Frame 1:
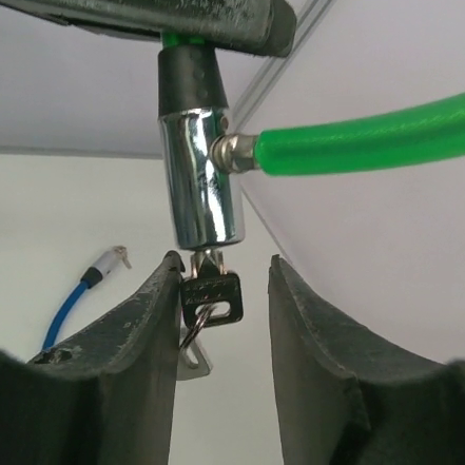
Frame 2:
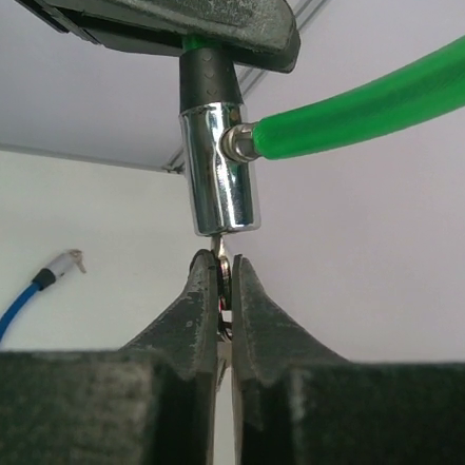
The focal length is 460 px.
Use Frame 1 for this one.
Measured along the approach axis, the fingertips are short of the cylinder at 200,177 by eight millimetres.
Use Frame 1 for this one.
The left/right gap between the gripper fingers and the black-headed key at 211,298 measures four millimetres left.
